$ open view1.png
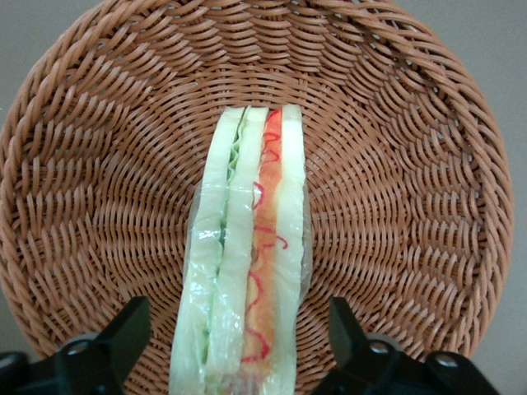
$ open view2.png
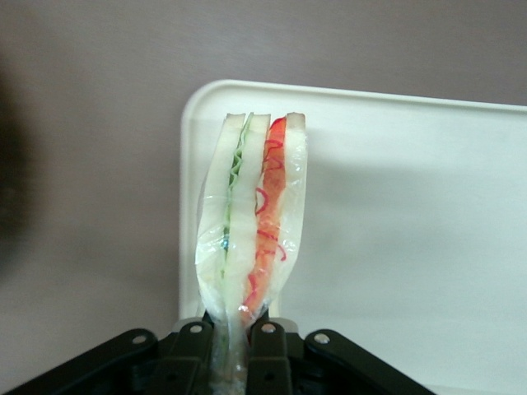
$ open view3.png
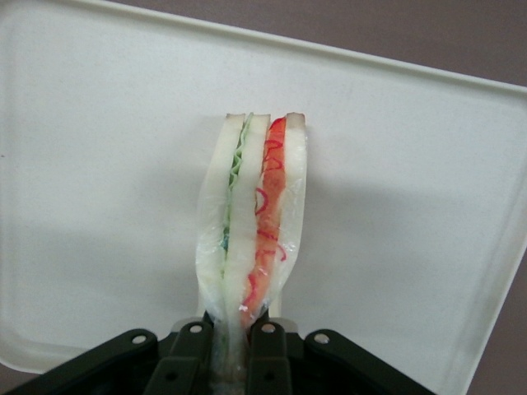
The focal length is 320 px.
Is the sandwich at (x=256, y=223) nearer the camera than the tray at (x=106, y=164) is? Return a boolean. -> True
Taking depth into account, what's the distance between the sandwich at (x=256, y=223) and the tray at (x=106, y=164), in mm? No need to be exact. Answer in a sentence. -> The distance separating the sandwich at (x=256, y=223) and the tray at (x=106, y=164) is roughly 139 mm.
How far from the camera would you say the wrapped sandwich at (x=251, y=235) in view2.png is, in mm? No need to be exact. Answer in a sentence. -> Along the camera's viewing axis, the wrapped sandwich at (x=251, y=235) in view2.png is 132 mm out.
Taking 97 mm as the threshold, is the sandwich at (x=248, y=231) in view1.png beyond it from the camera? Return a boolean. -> True
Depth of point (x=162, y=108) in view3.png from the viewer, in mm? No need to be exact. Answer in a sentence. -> Point (x=162, y=108) in view3.png has a depth from the camera of 209 mm.
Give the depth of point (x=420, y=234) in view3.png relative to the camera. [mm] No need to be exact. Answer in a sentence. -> Point (x=420, y=234) in view3.png appears at a camera distance of 234 mm.
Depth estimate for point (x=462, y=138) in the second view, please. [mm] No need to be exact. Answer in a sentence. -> The photo places point (x=462, y=138) in the second view at a depth of 233 mm.
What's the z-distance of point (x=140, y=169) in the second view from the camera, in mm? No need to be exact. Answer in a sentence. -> Point (x=140, y=169) in the second view appears at a camera distance of 254 mm.
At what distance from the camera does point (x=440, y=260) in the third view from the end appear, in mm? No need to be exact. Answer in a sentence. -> The distance between the lens and point (x=440, y=260) in the third view from the end is 199 mm.
